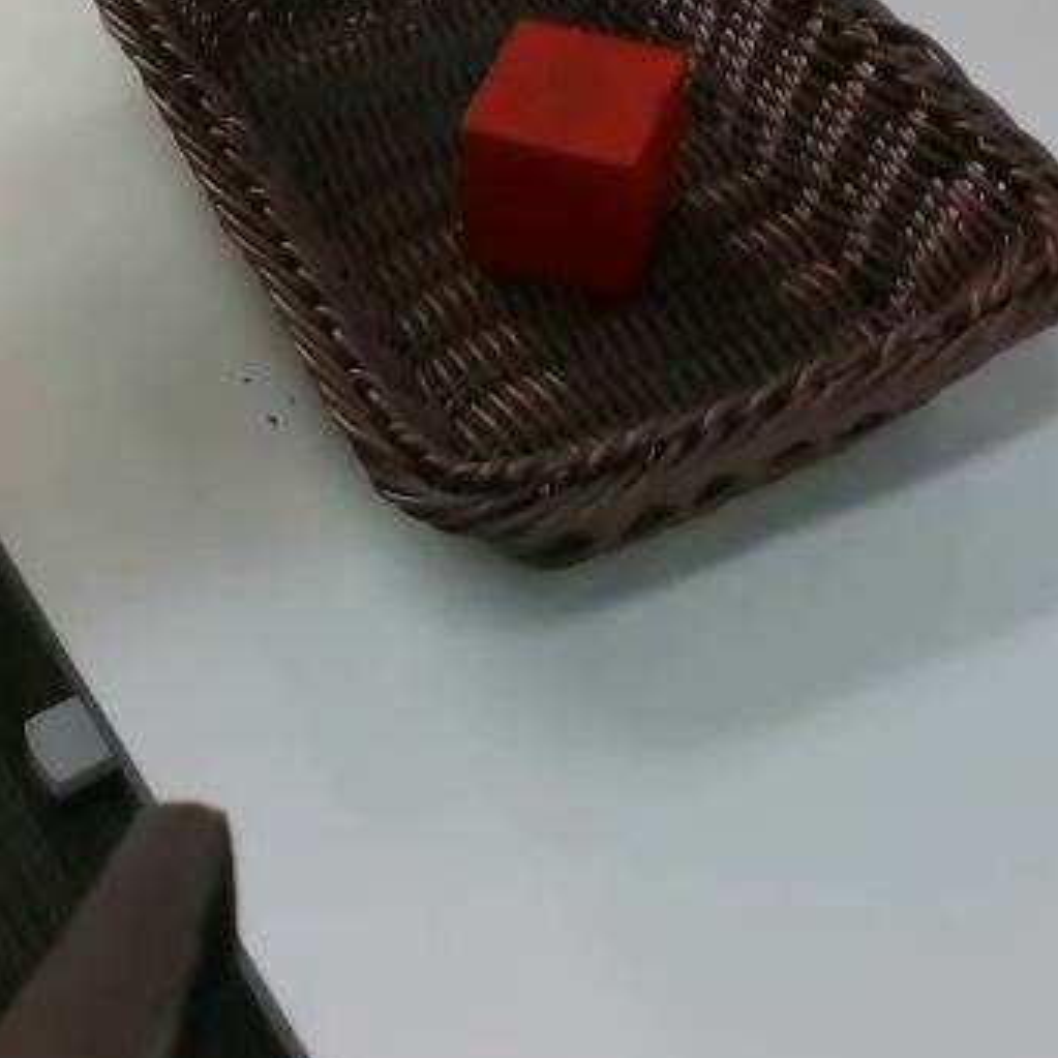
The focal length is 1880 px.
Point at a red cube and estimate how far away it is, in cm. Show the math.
Pixel: (578, 113)
Opposite edges: (544, 276), (592, 36)
Apparent size = √((592 − 544)² + (276 − 36)²) = 245 px
Physical size ≈ 6.7 cm
Distance = focal length × physical size ÷ apparent size = 1880 × 6.7 ÷ 245 = 51.4 cm
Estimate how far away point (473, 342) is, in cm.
52.2
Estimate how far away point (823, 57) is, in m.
0.531
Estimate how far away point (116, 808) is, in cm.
125.7
